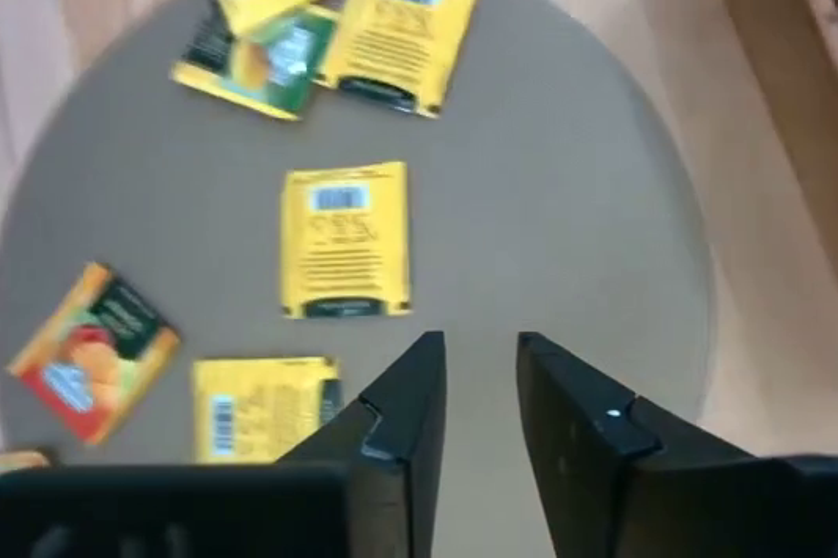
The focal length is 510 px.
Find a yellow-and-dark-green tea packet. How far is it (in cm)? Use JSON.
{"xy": [253, 69], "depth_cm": 26.8}
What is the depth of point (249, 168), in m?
0.269
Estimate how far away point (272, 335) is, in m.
0.259
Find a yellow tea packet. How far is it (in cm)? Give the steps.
Position in the image: (345, 253)
Edges: (341, 170), (346, 316)
Apparent size = √((346 - 341)² + (316 - 170)²) = 146 px
Physical size ≈ 7.4 cm
Distance from the camera = focal length × physical size / apparent size = 510 × 7.4 / 146 = 25.8 cm
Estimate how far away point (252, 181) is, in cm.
26.8
